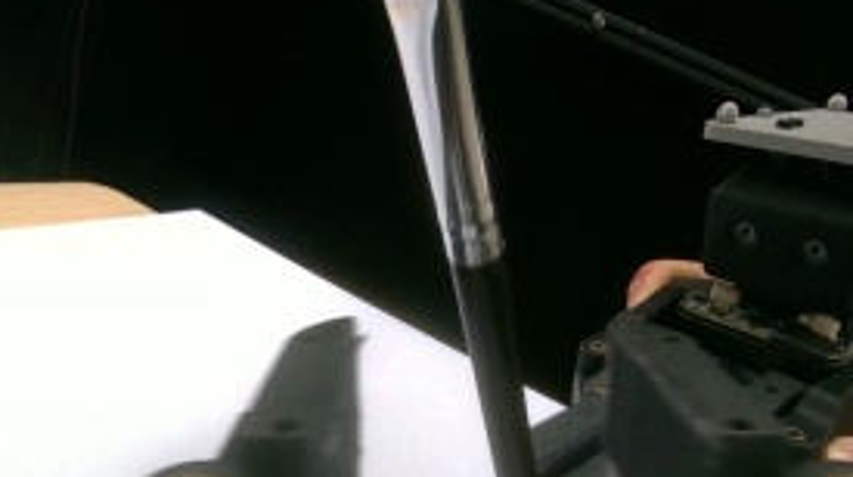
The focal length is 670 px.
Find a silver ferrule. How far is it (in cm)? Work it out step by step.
Location: (469, 230)
Opposite edges: (435, 20), (476, 264)
Apparent size = sqrt((476 - 435)^2 + (264 - 20)^2) = 247 px
Real size: about 3.0 cm
Distance from the camera = focal length * real size / apparent size = 670 * 3.0 / 247 = 8.1 cm
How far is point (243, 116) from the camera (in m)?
1.269
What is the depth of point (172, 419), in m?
0.305
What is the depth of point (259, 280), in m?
0.492
